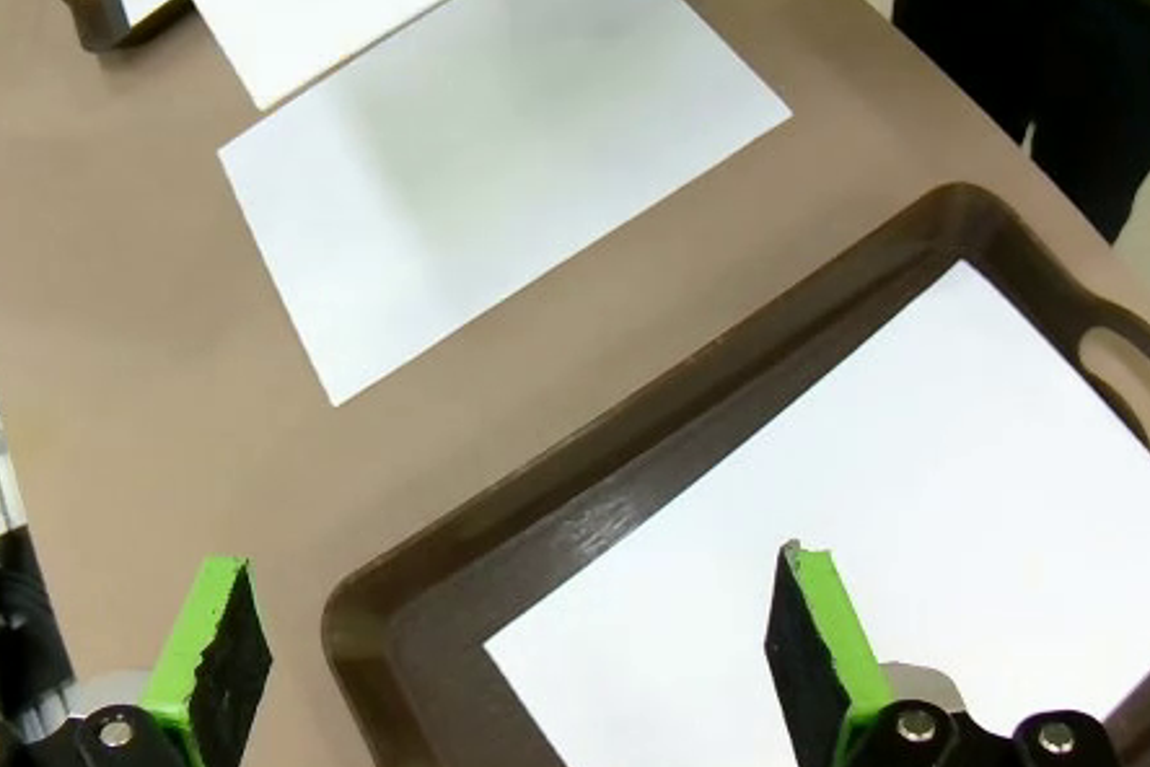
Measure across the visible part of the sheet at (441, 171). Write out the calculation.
Physical size ≈ 29.3 cm
Opposite edges: (275, 278), (692, 12)
Size in pixels = √((692 − 275)² + (278 − 12)²) = 495 px
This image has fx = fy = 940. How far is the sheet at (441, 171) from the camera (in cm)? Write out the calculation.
Distance from the camera = focal length × physical size ÷ size in pixels = 940 × 29.3 ÷ 495 = 55.6 cm
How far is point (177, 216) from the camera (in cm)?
58.0
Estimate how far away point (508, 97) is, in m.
0.546
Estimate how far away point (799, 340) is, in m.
0.431
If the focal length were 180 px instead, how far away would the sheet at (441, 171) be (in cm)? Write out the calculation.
Distance from the camera = focal length × physical size ÷ size in pixels = 180 × 29.3 ÷ 495 = 10.7 cm
